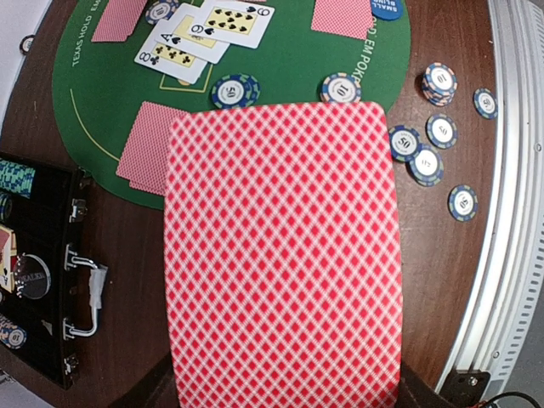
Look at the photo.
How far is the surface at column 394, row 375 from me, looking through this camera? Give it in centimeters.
about 6.4 cm
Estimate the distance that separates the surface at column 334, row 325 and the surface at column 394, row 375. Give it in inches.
about 0.9 in
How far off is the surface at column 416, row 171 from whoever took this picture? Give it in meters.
about 0.268 m
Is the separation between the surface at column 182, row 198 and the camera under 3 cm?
no
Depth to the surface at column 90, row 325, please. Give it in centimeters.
about 29.2 cm
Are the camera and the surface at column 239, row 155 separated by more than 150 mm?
no
